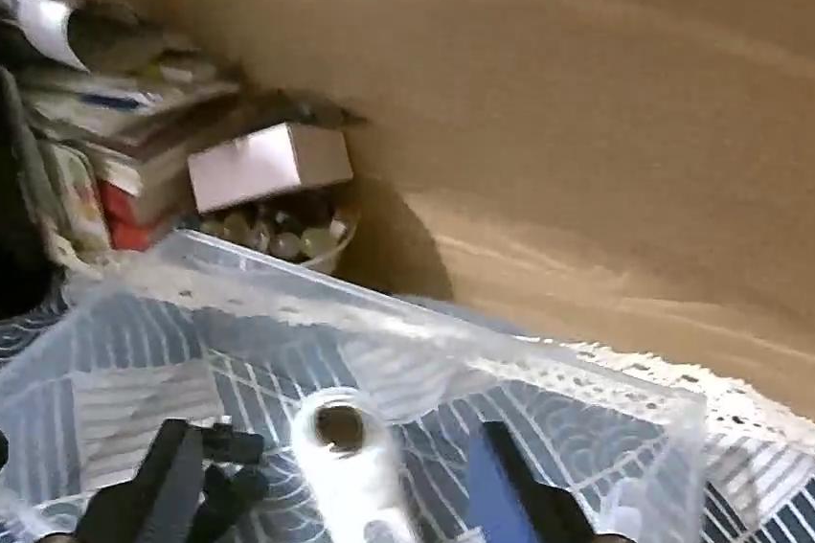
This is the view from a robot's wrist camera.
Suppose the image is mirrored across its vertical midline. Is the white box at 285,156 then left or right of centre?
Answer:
right
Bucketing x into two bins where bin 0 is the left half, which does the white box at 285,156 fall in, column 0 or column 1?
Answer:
column 0
